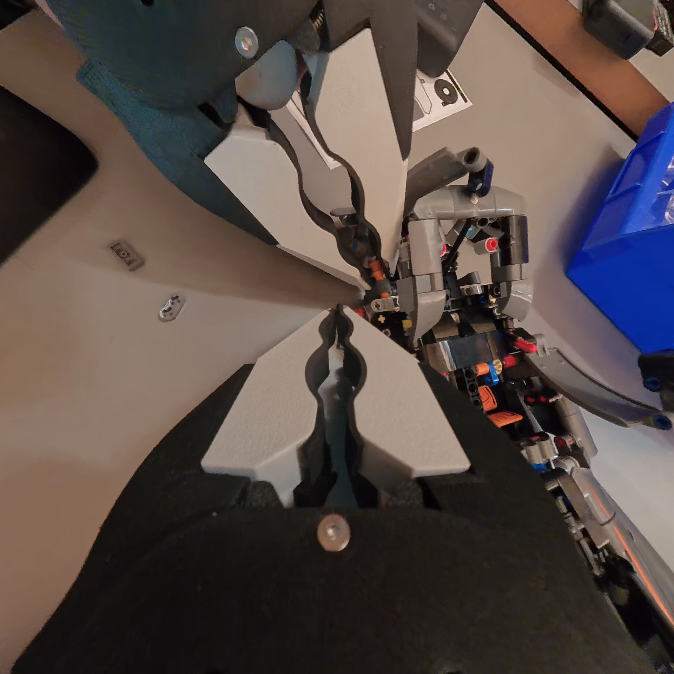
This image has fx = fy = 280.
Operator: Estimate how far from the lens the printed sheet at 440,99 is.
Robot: The camera is 23.9cm from the printed sheet at 440,99.
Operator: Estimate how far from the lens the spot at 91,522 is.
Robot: The camera is 12.9cm from the spot at 91,522.
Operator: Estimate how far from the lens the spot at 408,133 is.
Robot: The camera is 10.4cm from the spot at 408,133.
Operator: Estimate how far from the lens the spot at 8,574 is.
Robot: The camera is 11.8cm from the spot at 8,574.
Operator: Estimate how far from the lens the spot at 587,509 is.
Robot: The camera is 12.1cm from the spot at 587,509.
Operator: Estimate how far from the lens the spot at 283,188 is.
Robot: The camera is 10.8cm from the spot at 283,188.
